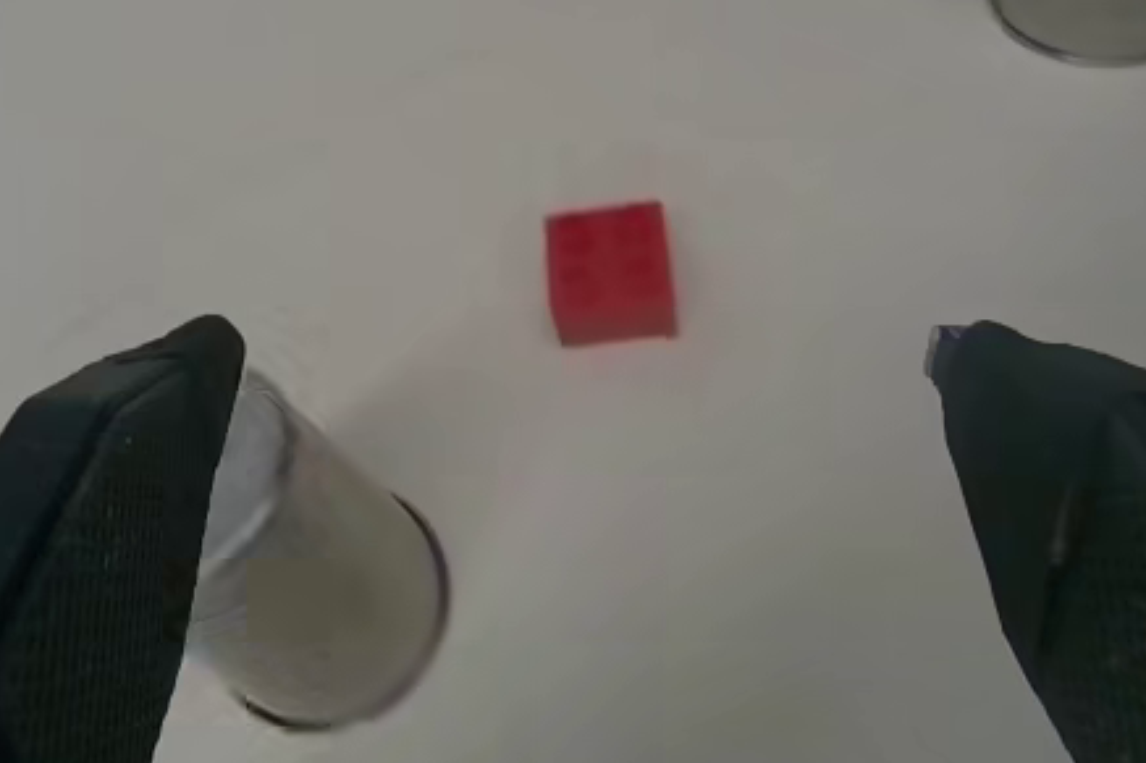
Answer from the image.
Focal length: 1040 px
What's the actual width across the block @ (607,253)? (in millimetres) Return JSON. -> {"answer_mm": 30}
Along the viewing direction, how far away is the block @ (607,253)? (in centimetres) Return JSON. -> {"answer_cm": 25.9}
